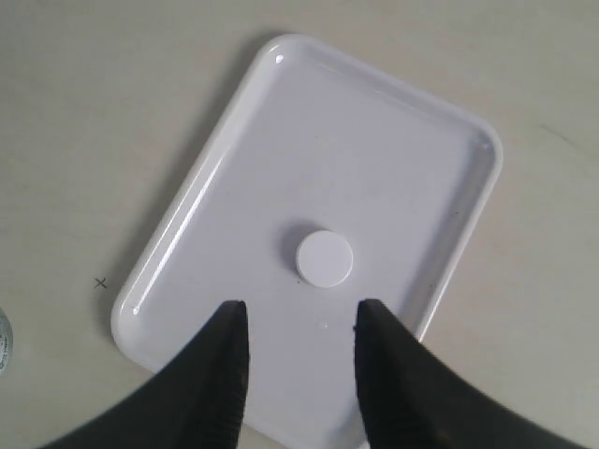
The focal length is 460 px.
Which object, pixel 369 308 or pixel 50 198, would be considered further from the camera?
pixel 50 198

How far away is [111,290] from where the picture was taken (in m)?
0.329

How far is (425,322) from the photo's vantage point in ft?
1.034

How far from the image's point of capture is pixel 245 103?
0.346m

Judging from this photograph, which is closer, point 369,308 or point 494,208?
point 369,308

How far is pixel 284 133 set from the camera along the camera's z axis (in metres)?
0.346

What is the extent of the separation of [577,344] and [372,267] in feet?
0.484

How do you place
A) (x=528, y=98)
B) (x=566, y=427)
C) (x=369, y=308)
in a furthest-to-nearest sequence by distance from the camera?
(x=528, y=98), (x=566, y=427), (x=369, y=308)

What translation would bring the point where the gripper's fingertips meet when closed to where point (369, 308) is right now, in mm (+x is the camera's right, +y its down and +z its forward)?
(16, -9, -9)

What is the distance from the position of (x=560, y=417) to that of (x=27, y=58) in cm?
46.2

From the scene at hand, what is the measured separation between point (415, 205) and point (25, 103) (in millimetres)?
301

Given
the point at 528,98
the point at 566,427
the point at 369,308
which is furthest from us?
the point at 528,98

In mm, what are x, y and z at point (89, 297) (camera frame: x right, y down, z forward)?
(-148, 65, 328)

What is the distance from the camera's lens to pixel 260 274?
0.329 m

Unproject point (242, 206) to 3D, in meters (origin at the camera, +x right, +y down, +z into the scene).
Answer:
(-0.041, 0.000, 0.337)

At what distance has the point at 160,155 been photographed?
34.5cm

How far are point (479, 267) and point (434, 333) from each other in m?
0.057

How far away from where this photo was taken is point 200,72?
1.168ft

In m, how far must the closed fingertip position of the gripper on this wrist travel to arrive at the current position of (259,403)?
0.220

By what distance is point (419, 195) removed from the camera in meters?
0.336

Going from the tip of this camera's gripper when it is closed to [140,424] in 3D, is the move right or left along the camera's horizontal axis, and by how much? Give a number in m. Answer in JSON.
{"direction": "left", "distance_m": 0.024}

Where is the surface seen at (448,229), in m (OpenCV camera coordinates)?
(0.107, 0.017, 0.330)

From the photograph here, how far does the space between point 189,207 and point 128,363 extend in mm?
115

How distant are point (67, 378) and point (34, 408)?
29 millimetres

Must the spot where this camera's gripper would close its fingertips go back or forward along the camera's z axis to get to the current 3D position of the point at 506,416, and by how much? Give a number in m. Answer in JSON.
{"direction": "back", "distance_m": 0.051}

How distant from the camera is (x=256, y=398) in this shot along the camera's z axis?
315 mm

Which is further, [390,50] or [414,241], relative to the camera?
[390,50]
